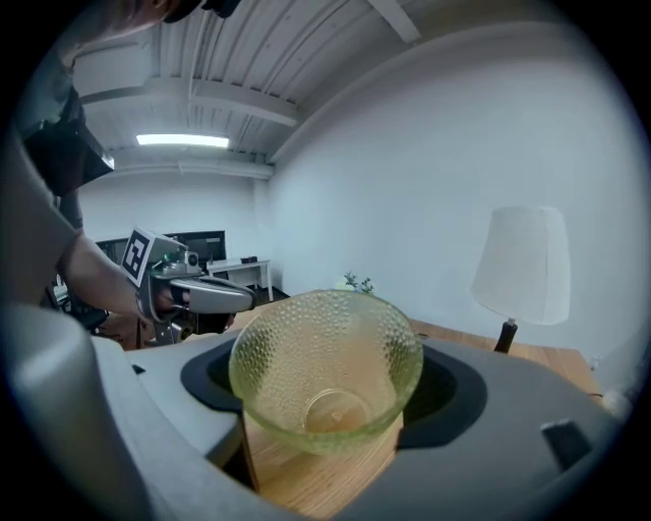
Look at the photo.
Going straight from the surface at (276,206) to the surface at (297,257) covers 0.95 m.
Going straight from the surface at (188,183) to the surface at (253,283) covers 2.19 m.
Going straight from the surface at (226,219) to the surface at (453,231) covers 3.09 m.
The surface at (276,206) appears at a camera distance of 2.27 m.
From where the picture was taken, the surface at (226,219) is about 2.46 m away.
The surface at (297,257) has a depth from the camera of 1.95 m.
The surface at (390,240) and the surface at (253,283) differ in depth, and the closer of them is the surface at (390,240).
